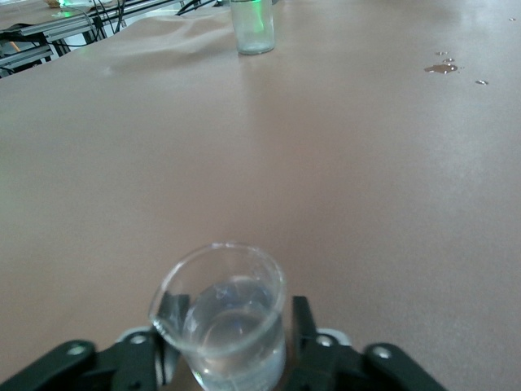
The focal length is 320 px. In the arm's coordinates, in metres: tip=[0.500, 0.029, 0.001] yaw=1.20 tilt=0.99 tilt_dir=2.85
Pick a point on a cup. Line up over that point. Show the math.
Cup: pixel (216, 307)
Spot straight below the gripper: (241, 311)
Gap right in the picture ≈ -0.011 m
Gap up in the picture ≈ -0.001 m
Picture right, in the arm's axes = (cos(yaw), sin(yaw)) = (cos(1.20), sin(1.20)) = (0.362, 0.932)
Picture up, in the arm's axes = (-sin(yaw), cos(yaw)) = (-0.932, 0.362)
Move = gap right × picture right + gap up × picture up = -0.011 × (0.362, 0.932) + (-0.001) × (-0.932, 0.362) = (-0.003, -0.011) m
Target = tip + move = (0.500, 0.029) + (-0.003, -0.011) = (0.497, 0.018) m
Length of the move = √((-0.003)² + (-0.011)²) = 0.011 m
Already lined up (within 0.02 m)? 0.011 < 0.02, so yes
